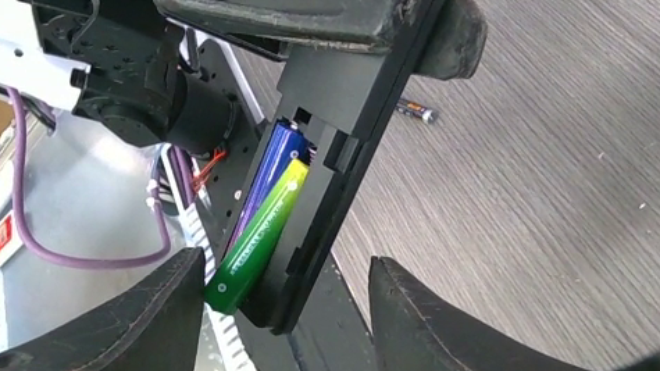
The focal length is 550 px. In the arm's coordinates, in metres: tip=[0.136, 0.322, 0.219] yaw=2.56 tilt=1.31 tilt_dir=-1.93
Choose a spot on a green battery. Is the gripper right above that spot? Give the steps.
Green battery: pixel (245, 263)
Spot straight below the gripper: (285, 262)
Gap right in the picture ≈ 0.000 m
Gap up in the picture ≈ -0.004 m
Picture right, in the arm's axes = (cos(yaw), sin(yaw)) = (cos(2.56), sin(2.56)) = (-0.836, 0.549)
Picture up, in the arm's axes = (-sin(yaw), cos(yaw)) = (-0.549, -0.836)
Move = gap right × picture right + gap up × picture up = 0.000 × (-0.836, 0.549) + (-0.004) × (-0.549, -0.836) = (0.002, 0.003) m
Target = tip + move = (0.136, 0.322) + (0.002, 0.003) = (0.138, 0.325) m
Length of the move = √(0.002² + 0.003²) = 0.004 m
Lined up (within 0.02 m)? 0.004 < 0.02, so yes
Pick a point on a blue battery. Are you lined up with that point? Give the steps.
Blue battery: pixel (288, 145)
Spot straight below the gripper: (285, 262)
Gap right in the picture ≈ 0.013 m
Gap up in the picture ≈ 0.025 m
Picture right, in the arm's axes = (cos(yaw), sin(yaw)) = (cos(2.56), sin(2.56)) = (-0.836, 0.549)
Picture up, in the arm's axes = (-sin(yaw), cos(yaw)) = (-0.549, -0.836)
Move = gap right × picture right + gap up × picture up = 0.013 × (-0.836, 0.549) + 0.025 × (-0.549, -0.836) = (-0.025, -0.014) m
Target = tip + move = (0.136, 0.322) + (-0.025, -0.014) = (0.111, 0.308) m
Length of the move = √((-0.025)² + (-0.014)²) = 0.029 m
Lined up (within 0.02 m)? 0.029 ≥ 0.02, so no
